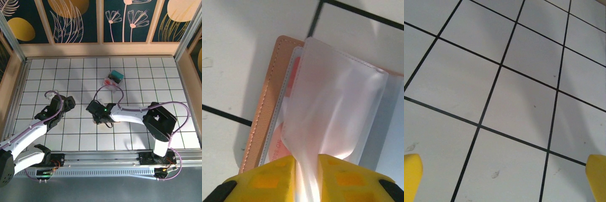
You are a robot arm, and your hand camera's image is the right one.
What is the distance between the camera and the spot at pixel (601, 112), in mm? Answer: 284 mm.
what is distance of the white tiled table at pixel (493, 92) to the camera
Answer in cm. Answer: 23.2 cm.
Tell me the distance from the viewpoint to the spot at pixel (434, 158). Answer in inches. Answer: 7.1 in.
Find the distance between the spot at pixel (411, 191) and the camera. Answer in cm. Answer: 8.3 cm.
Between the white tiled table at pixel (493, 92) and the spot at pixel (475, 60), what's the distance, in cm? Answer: 5.6 cm.
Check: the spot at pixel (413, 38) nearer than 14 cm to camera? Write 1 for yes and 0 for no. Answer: 0
